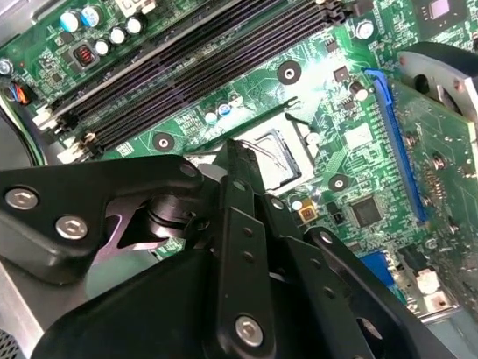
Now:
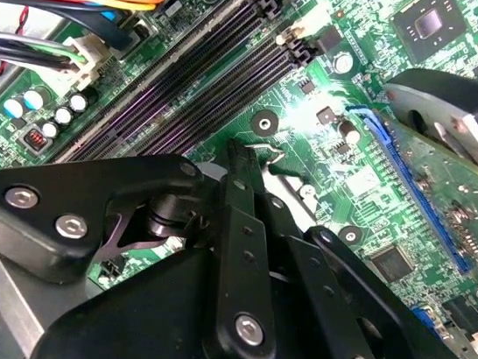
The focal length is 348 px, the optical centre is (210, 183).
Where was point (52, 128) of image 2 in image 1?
[103, 46]
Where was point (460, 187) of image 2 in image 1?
[446, 138]
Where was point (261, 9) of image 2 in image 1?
out of view
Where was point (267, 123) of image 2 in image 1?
[291, 73]
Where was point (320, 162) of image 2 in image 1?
[328, 114]
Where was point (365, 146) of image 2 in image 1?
[367, 106]
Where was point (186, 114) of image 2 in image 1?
[224, 54]
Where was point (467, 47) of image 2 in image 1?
[463, 33]
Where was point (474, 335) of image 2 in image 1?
[419, 272]
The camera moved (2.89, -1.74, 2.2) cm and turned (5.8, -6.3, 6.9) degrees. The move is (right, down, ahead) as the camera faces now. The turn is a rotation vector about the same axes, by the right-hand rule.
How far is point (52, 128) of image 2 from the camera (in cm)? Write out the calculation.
Match in image 1: (103, 46)
Lens distortion: small
Corrected for the turn = (103, 46) rotated by (-5.8, 6.3, -6.9) degrees = (134, 99)
Parallax in x = 134 - 52 = 82 px
Pixels from centre = 134 - 210 = -76 px
Depth = (focal length * move right - pixels from centre * move ahead) / parallax = (348 * 2.89 - (-76) * 2.2) / 82 = (1005.72 - (-167.2)) / 82 = 1172.92 / 82 = 14.3 cm
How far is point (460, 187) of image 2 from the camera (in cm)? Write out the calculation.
Match in image 1: (446, 138)
Lens distortion: small
Corrected for the turn = (446, 138) rotated by (-5.8, 6.3, -6.9) degrees = (497, 139)
Parallax in y = 139 - 187 = -48 px
Pixels from centre = 139 - 183 = -44 px
Depth = (focal length * move down - pixels from centre * move ahead) / parallax = (348 * (-1.74) - (-44) * 2.2) / (-48) = (-605.52 - (-96.8)) / (-48) = -508.72 / (-48) = 10.6 cm
